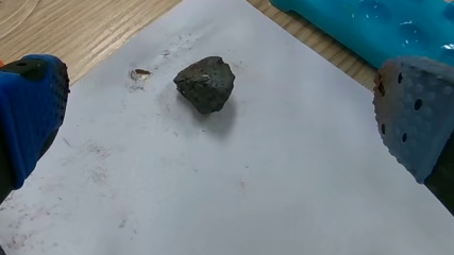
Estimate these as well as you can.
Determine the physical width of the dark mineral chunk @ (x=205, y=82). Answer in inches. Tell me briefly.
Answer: The breadth of the dark mineral chunk @ (x=205, y=82) is about 0.9 inches.
